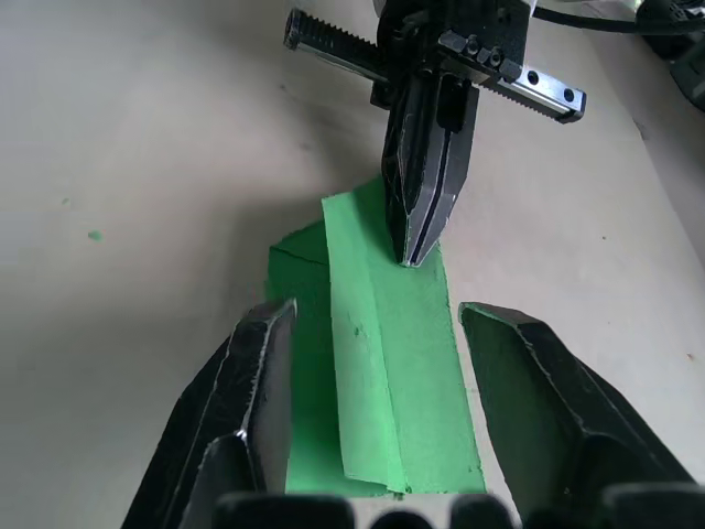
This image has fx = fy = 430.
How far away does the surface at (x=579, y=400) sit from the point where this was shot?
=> 2.5 in, roughly.
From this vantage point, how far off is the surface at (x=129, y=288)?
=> Roughly 4.8 in.
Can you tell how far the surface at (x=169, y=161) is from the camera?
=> 5.9 in from the camera.
